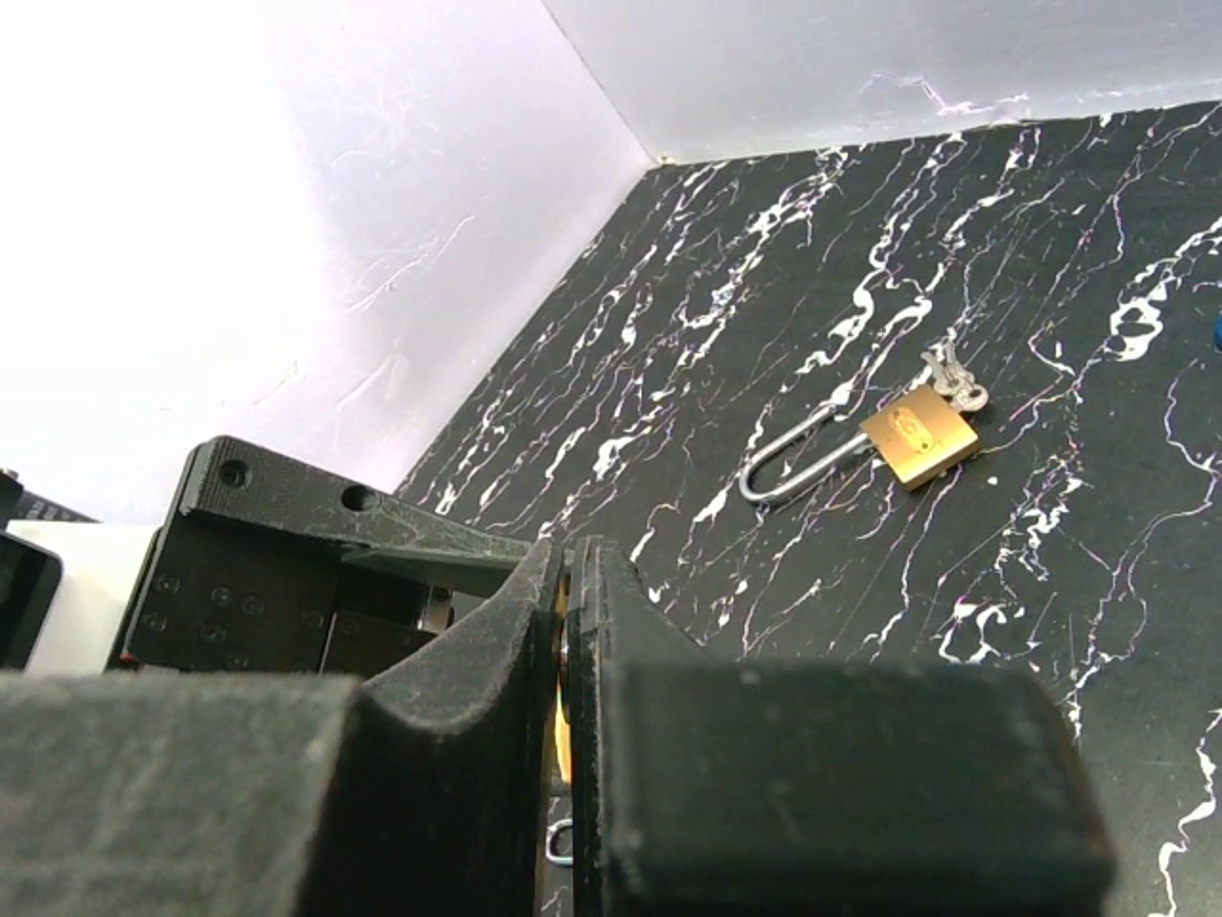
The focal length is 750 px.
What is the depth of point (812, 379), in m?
0.507
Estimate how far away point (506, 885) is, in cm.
7.3
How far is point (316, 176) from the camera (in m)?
0.686
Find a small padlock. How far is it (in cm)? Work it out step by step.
Pixel: (919, 434)
Edges: (887, 461), (954, 411)
Size in pixels = √((954 − 887)² + (461 − 411)²) = 84 px
Physical size ≈ 4.5 cm
Distance = focal length × physical size / size in pixels = 750 × 4.5 / 84 = 40.2 cm
